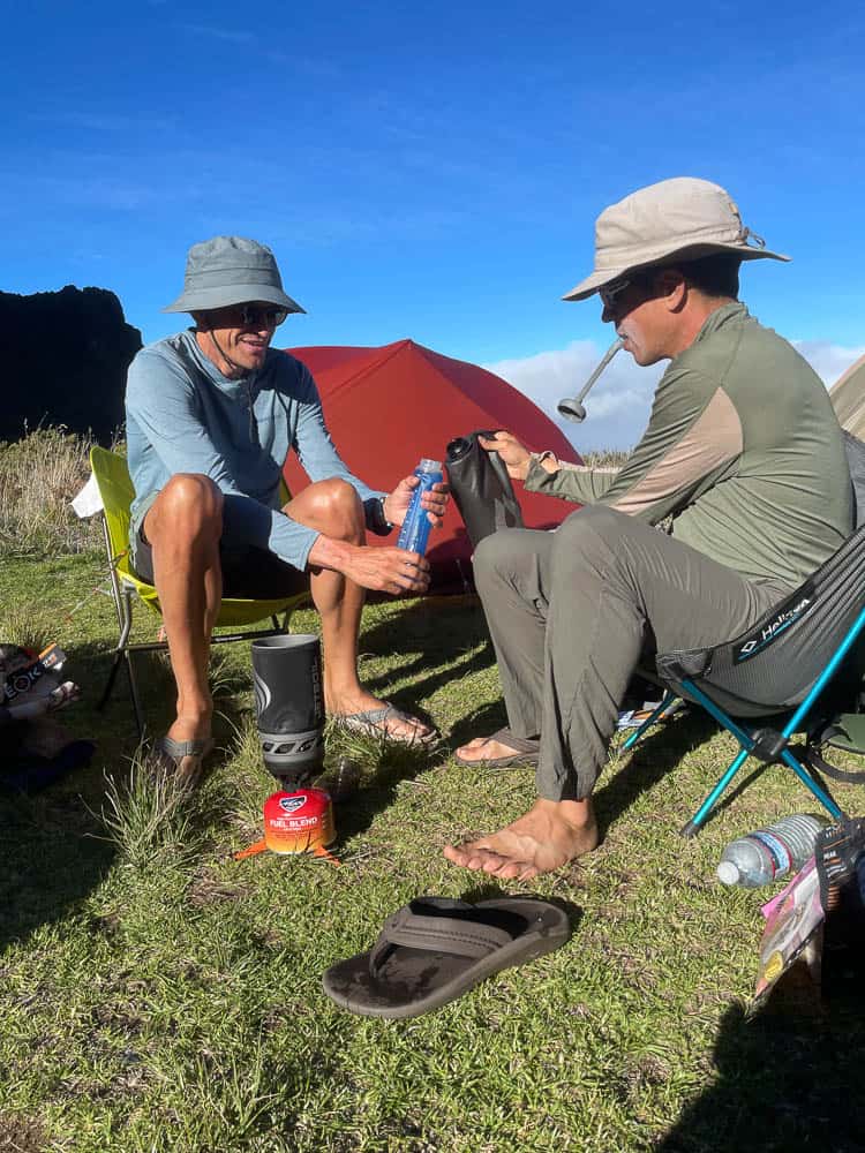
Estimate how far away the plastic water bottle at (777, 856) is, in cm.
214.6
